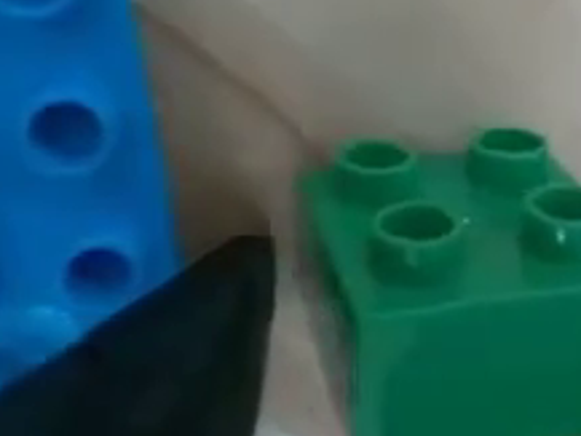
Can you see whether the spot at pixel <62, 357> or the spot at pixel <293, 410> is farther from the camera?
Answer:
spot at pixel <293, 410>
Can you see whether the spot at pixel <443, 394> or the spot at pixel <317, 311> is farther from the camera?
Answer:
spot at pixel <317, 311>
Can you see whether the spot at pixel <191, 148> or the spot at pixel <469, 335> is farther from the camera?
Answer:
spot at pixel <191, 148>
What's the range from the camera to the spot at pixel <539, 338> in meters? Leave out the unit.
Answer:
0.083
